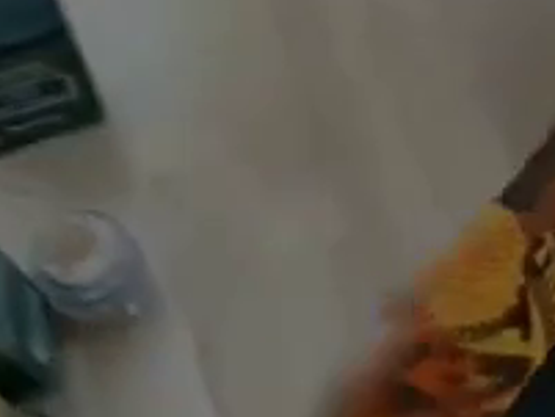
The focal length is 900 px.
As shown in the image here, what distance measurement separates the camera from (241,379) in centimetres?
42.7

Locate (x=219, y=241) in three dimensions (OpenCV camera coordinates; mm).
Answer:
(-25, 16, 452)

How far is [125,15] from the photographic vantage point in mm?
498

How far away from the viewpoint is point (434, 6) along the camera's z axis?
1.641 feet

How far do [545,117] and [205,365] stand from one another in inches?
8.59

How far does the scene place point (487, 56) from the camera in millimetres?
489

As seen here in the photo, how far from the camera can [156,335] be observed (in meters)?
0.435

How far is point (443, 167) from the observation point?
1.523 ft

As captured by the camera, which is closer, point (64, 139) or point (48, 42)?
point (48, 42)

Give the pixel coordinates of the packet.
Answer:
[459,346]

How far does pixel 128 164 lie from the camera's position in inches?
18.39

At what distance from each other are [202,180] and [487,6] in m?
0.186

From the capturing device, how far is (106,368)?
0.431 meters

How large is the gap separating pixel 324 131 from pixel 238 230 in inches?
2.69

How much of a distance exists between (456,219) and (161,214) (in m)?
0.143

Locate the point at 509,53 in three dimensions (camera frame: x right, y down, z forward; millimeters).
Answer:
(129, -87, 489)
